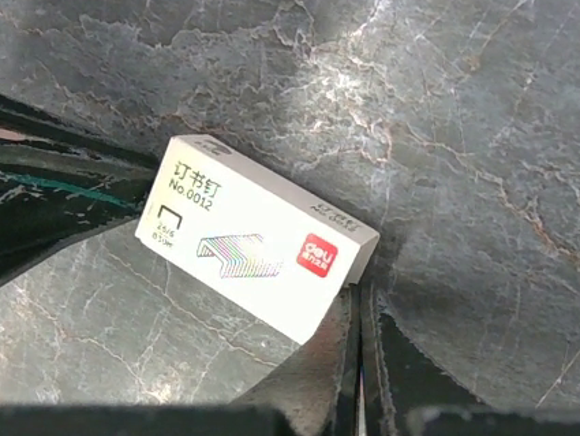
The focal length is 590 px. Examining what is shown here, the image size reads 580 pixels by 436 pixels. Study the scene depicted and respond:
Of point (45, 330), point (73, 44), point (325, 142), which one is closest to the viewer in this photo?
point (325, 142)

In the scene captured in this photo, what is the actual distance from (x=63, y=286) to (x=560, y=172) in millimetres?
152

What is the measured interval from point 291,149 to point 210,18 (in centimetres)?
4.0

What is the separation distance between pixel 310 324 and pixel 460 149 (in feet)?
0.180

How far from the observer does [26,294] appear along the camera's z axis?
0.203 meters

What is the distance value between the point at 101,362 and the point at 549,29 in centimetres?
16.1

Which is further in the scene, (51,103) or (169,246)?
(51,103)

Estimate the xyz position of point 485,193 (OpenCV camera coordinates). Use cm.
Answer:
(4.6, -0.6, 13.5)

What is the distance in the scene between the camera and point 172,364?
7.19 inches

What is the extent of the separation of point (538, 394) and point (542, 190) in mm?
50

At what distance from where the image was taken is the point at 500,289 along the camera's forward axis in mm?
137

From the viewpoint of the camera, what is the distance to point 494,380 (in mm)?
141

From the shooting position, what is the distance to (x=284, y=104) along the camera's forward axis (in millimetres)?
153

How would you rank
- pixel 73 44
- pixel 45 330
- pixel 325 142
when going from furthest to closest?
pixel 45 330 → pixel 73 44 → pixel 325 142

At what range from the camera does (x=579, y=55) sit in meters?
0.122

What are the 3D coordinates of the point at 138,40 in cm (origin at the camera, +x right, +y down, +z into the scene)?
(-4.0, -4.8, 16.9)

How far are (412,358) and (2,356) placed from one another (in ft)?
0.554

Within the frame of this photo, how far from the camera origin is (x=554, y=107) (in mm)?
125

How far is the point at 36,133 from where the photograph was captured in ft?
0.460

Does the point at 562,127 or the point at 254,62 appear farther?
the point at 254,62

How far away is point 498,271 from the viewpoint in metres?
0.137

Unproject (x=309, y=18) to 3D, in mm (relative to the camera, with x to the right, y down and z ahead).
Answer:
(5, -49, 147)

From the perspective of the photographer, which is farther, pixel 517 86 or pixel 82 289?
pixel 82 289
